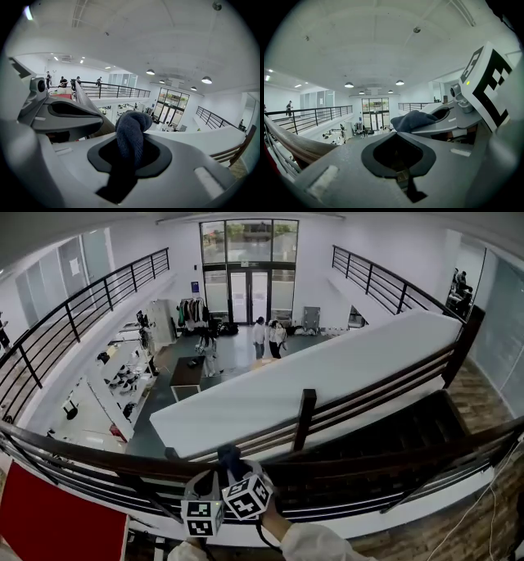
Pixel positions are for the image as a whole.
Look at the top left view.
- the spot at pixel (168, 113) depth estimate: 21.8 ft
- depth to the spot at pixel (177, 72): 13.0 ft
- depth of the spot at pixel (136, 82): 17.5 ft
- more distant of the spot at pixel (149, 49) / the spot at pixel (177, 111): The spot at pixel (177, 111)
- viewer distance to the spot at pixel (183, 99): 18.2 ft
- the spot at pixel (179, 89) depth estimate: 17.8 ft
